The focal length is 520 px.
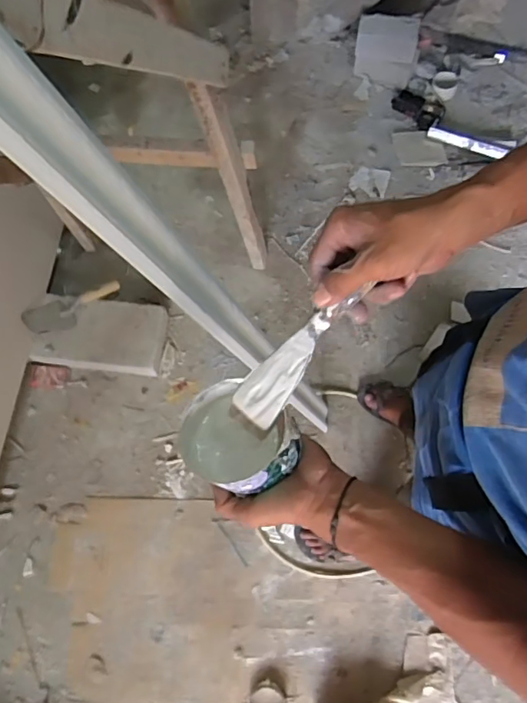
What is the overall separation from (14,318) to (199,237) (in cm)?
63.1

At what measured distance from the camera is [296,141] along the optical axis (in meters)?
1.80

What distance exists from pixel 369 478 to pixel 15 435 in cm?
103.3

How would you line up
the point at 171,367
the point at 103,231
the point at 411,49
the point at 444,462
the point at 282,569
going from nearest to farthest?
1. the point at 103,231
2. the point at 444,462
3. the point at 282,569
4. the point at 171,367
5. the point at 411,49

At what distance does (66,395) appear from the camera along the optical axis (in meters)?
1.56

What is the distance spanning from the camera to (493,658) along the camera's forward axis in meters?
0.39

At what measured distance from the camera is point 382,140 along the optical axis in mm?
1842

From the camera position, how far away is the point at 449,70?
1925 millimetres

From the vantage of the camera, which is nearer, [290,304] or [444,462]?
[444,462]

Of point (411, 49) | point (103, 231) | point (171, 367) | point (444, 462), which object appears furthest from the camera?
point (411, 49)

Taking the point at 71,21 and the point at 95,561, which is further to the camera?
the point at 95,561

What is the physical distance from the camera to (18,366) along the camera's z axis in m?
1.55

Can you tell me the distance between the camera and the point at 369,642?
1.29m

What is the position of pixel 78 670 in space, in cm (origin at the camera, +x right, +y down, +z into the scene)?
(-46.5, 80.2, 130.3)

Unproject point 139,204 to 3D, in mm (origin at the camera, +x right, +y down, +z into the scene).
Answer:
(-120, -142, 502)

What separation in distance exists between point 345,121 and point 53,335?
124.9 cm

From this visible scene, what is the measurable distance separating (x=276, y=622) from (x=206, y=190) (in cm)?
137.7

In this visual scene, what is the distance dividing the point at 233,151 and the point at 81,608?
119.5 centimetres

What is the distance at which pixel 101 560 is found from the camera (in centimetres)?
137.8

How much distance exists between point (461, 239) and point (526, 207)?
0.06 meters

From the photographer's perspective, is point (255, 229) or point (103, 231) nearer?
point (103, 231)

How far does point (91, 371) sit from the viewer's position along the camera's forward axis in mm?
1559

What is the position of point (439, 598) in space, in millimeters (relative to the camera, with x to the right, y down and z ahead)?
(142, 200, 419)
